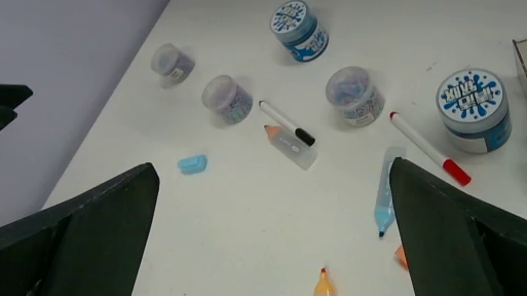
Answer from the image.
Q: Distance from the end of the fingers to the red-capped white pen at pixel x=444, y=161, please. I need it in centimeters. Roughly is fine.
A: I'd put it at 34 cm.
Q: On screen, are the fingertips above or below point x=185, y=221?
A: In the image, the fingertips are above point x=185, y=221.
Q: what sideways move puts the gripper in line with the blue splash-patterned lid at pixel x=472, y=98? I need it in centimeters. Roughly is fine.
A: Roughly 18 cm to the right for the blue splash-patterned lid at pixel x=472, y=98.
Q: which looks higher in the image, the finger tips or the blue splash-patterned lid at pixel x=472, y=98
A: The blue splash-patterned lid at pixel x=472, y=98 is higher in the image.
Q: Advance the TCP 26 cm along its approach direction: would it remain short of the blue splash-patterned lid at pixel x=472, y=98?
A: Nope
